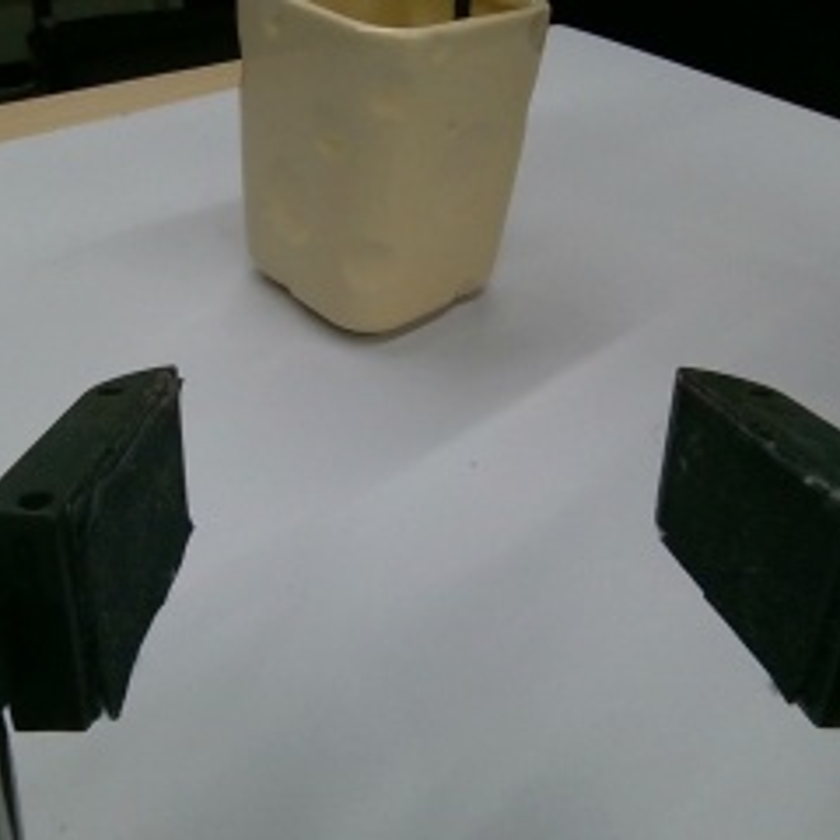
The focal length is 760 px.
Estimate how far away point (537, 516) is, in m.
0.230
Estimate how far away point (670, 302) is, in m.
0.323
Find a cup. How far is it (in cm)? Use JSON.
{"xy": [386, 82], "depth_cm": 21.7}
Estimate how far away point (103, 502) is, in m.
0.076
